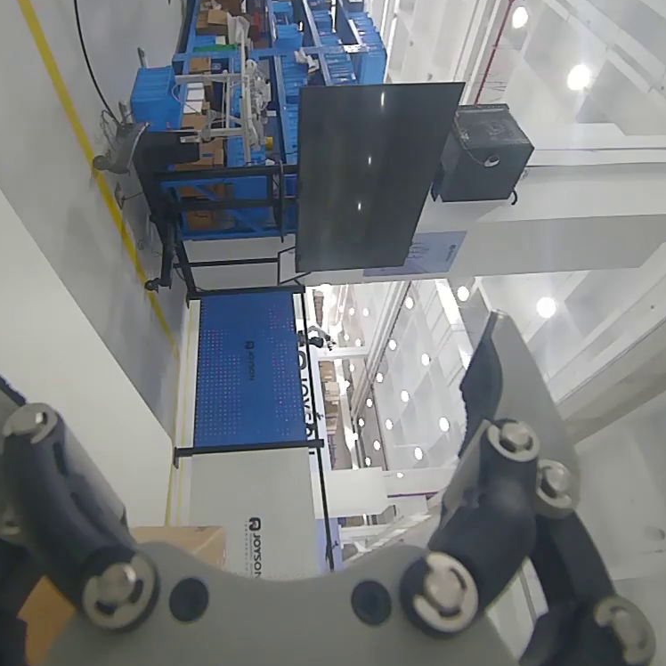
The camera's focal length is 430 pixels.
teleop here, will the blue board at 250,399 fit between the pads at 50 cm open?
No
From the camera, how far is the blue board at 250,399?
346 cm
